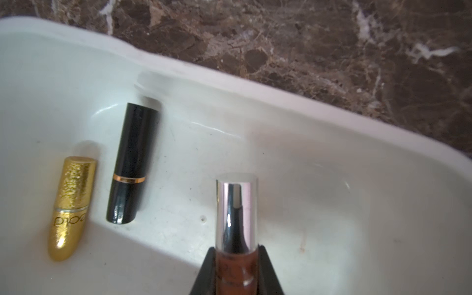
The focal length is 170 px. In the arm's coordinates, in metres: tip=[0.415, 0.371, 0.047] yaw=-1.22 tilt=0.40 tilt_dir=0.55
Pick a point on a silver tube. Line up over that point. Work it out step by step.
Silver tube: at (243, 228)
Where the gripper would land: (235, 242)
Offset right in the picture ≈ 0.005 m
Offset up in the picture ≈ 0.016 m
Picture right, in the arm's axes = (cos(yaw), sin(yaw)) = (cos(-1.22), sin(-1.22)) = (0.344, -0.939)
Picture up, in the arm's axes = (-sin(yaw), cos(yaw)) = (0.939, 0.344)
Move = offset right · picture right + offset up · picture up = 0.005 · (0.344, -0.939) + 0.016 · (0.939, 0.344) = (0.017, 0.001) m
New position = tip + move = (0.415, 0.371) + (0.017, 0.001) = (0.432, 0.372) m
Distance to move = √(0.017² + 0.001²) = 0.017 m
Lined up to begin with (within 0.02 m)? 0.017 < 0.02, so yes
